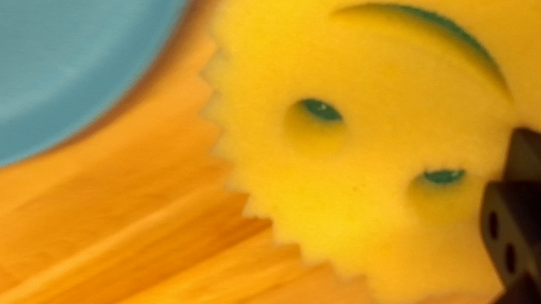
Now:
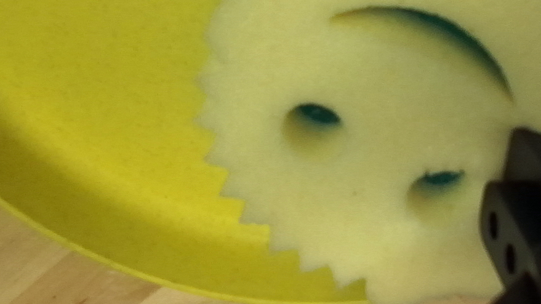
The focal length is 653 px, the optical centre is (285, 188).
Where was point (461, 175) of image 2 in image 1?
moved
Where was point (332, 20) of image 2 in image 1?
moved
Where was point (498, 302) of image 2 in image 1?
on the gripper
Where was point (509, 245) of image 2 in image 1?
on the gripper
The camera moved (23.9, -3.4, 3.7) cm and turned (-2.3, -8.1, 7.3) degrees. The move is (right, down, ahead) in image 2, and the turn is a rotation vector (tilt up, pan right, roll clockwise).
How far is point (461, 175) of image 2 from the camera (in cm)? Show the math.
In image 1: it moved, so can't triangulate
Depth by eye ≈ 15.9 cm
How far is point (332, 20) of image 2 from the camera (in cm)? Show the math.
In image 1: it moved, so can't triangulate
Depth by eye ≈ 14.1 cm
